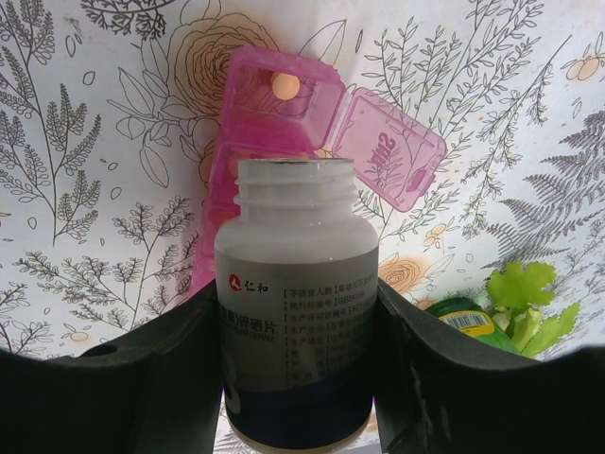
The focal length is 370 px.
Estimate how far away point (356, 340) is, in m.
0.10
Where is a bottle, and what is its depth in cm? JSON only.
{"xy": [297, 259], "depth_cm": 9.3}
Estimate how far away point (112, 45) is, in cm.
11.7
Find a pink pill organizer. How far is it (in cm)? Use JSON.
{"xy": [398, 153], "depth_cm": 11.8}
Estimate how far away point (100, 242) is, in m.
0.17
